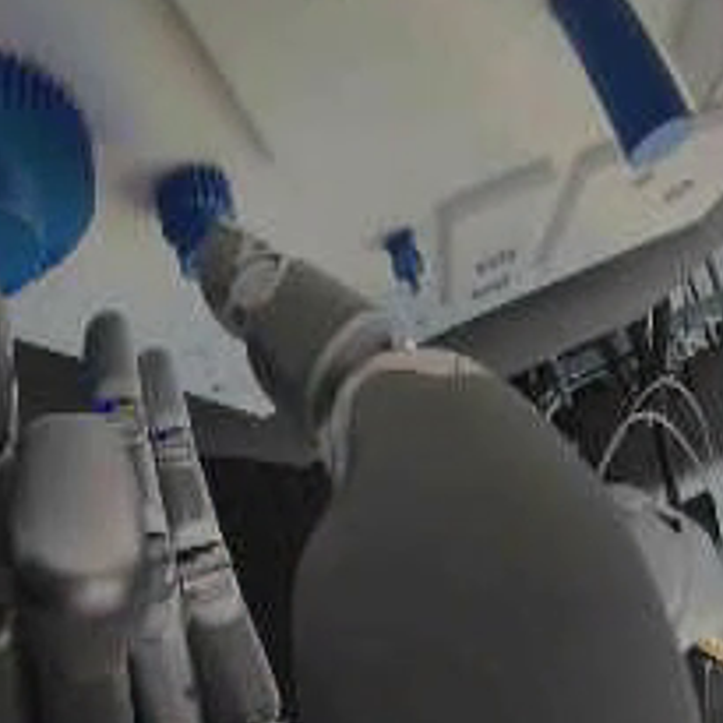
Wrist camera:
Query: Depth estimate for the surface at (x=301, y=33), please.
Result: 3.8 in
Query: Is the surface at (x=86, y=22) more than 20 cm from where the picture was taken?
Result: No
